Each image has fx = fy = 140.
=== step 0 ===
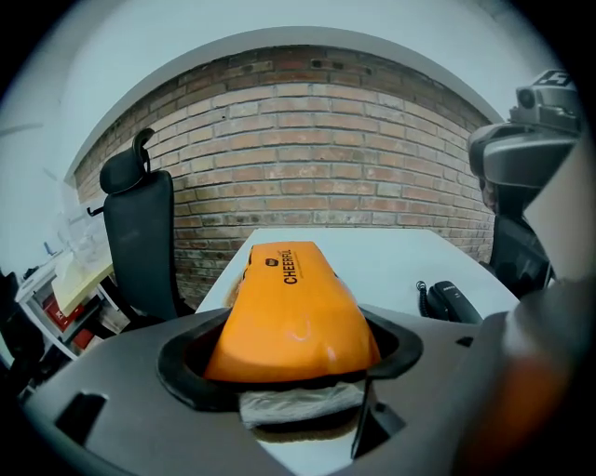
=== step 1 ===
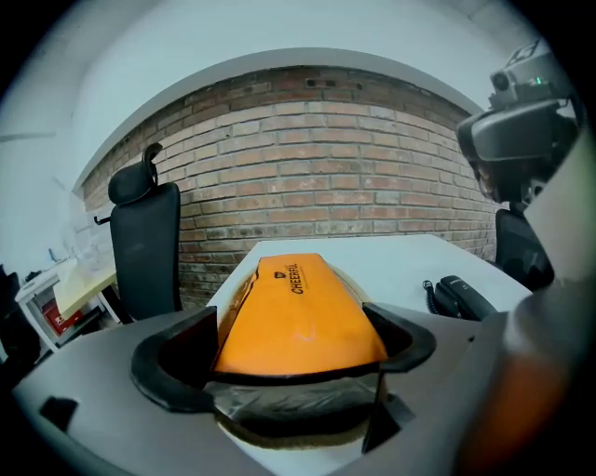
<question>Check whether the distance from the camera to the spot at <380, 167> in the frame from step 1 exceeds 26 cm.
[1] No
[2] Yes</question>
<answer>2</answer>
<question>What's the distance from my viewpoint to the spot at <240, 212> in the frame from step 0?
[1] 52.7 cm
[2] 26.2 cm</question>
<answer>1</answer>
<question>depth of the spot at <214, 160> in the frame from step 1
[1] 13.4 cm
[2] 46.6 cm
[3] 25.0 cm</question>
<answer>2</answer>
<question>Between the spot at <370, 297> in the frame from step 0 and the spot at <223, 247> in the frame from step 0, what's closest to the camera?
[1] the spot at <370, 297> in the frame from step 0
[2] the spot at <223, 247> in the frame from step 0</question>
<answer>1</answer>
